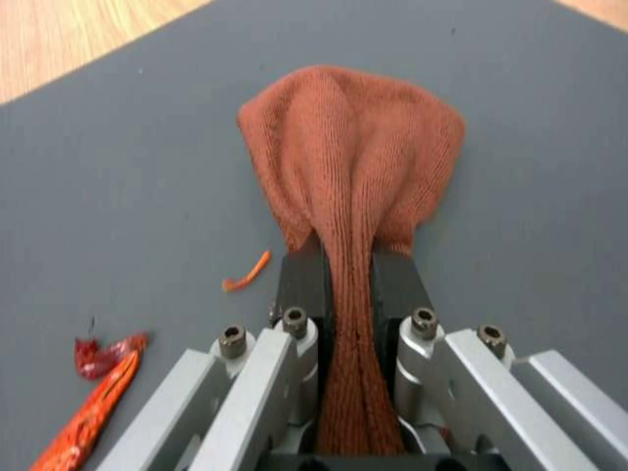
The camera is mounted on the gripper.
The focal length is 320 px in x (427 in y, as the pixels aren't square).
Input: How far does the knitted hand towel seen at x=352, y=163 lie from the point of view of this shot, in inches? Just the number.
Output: 5.3
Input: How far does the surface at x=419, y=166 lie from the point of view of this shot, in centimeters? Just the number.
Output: 14.9
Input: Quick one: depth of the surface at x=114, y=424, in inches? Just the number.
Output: 5.2
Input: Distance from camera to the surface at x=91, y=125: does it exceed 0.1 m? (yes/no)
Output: yes
